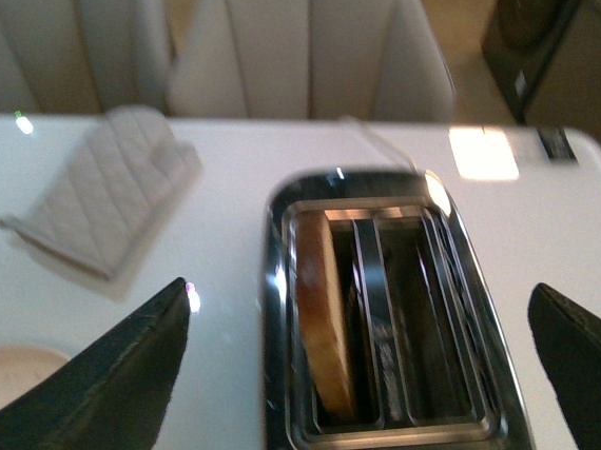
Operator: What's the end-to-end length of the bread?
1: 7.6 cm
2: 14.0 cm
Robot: 2
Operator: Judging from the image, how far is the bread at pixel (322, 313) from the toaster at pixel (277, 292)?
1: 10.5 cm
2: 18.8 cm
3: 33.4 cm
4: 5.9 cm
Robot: 4
